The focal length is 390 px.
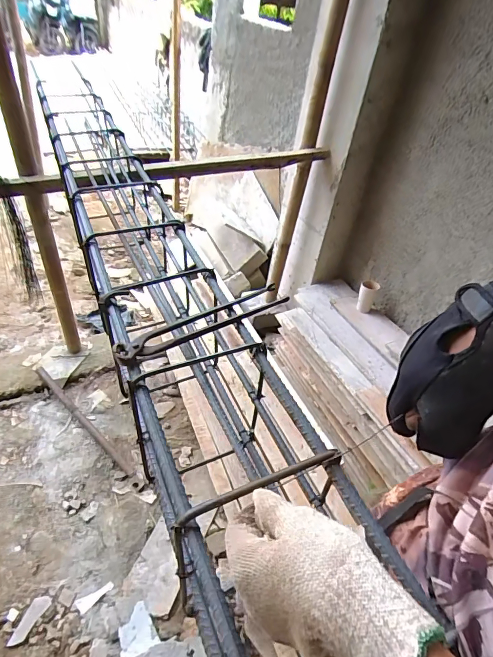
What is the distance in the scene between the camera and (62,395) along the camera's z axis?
5.310ft

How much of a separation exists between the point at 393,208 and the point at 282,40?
1.21m

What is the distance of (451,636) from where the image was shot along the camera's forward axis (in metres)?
0.28

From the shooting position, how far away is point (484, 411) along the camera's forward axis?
30.7 cm

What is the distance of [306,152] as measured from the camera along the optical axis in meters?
1.54

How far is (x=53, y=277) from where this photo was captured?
5.156ft

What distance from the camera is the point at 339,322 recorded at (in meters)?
1.62

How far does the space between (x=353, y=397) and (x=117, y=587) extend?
94.3 cm

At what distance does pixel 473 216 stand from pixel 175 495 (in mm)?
1325

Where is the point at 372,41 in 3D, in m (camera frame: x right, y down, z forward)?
(0.437, -0.999, 1.347)

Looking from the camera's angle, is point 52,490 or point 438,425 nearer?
point 438,425

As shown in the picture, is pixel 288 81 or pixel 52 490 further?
pixel 288 81

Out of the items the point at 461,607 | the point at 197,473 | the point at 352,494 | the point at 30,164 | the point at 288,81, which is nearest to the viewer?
the point at 461,607

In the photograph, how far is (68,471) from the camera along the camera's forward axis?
4.535 ft

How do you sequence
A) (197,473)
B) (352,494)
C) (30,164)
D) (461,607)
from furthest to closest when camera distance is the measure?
(197,473) → (30,164) → (352,494) → (461,607)

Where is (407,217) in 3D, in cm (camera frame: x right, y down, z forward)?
(60.3, -41.3, 144.7)

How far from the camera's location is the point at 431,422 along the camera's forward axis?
0.33 meters

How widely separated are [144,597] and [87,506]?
1.143ft

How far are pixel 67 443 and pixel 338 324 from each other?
1166mm

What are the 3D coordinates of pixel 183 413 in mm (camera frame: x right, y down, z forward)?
(-265, 358, 1626)

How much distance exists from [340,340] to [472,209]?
631 mm

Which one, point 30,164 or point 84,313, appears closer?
point 30,164

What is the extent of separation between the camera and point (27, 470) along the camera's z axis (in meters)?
1.37
